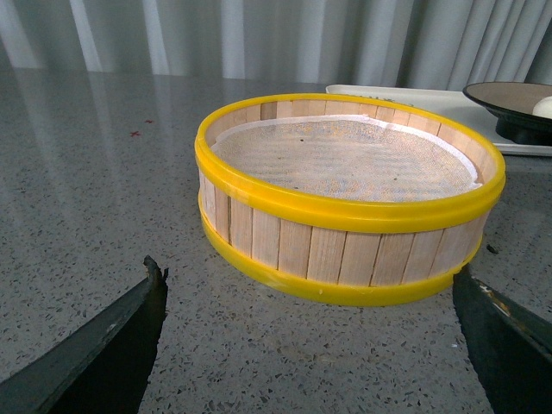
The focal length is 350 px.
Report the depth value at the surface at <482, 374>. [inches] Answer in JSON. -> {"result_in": 3.4}
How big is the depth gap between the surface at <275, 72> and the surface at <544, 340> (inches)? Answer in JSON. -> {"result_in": 26.2}
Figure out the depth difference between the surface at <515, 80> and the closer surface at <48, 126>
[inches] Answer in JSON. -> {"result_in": 10.0}
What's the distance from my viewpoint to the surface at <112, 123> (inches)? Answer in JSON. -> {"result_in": 17.8}
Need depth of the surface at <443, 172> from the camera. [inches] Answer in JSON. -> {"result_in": 11.4}
